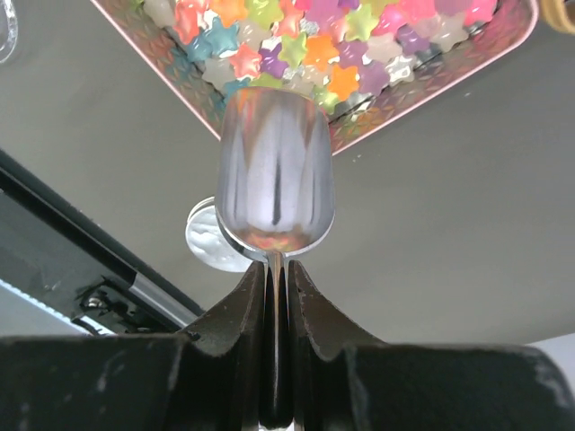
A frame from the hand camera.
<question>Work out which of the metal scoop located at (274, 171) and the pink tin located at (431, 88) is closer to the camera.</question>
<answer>the metal scoop</answer>
